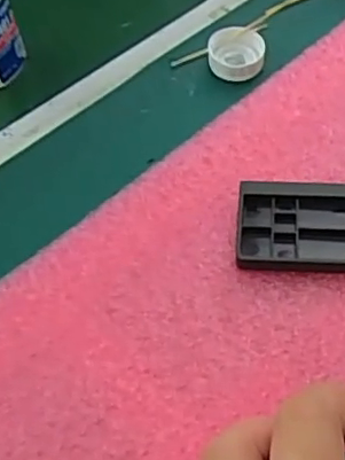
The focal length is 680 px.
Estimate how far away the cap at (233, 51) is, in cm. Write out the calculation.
Endpoints: (207, 54), (265, 54)
Real size ~ 3.2 cm
Size in pixels = 265 - 207 = 58 px
Depth = focal length * real size / size in pixels = 680 * 3.2 / 58 = 37.5 cm
